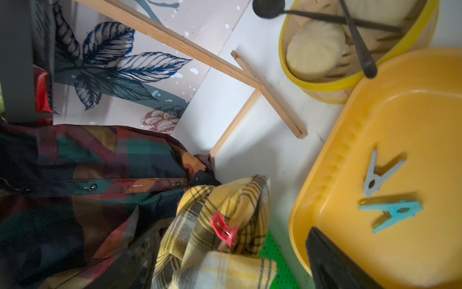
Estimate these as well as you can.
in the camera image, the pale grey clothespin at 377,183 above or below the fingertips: above
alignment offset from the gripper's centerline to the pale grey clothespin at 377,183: 175mm to the right, then 40mm down
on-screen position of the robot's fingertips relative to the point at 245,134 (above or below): below
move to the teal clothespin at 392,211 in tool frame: 182mm to the right, then 60mm down, then 71mm forward
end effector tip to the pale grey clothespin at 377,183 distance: 203mm
